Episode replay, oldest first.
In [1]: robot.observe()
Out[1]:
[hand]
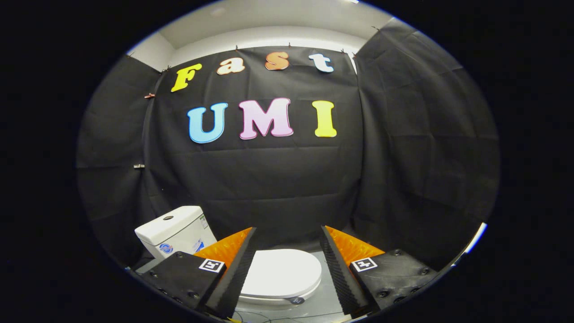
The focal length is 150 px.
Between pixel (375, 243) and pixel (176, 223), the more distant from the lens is pixel (375, 243).
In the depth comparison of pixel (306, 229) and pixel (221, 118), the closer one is pixel (221, 118).
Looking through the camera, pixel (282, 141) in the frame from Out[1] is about 0.949 m away.
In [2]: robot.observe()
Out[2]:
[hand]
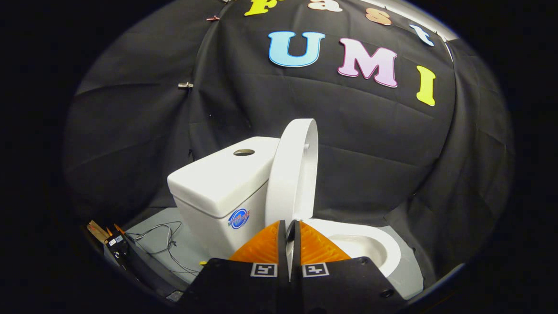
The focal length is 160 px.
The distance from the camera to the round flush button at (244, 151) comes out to 0.340 m.
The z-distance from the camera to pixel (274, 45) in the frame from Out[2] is 0.678 m.
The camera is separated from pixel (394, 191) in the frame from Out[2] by 0.853 m.
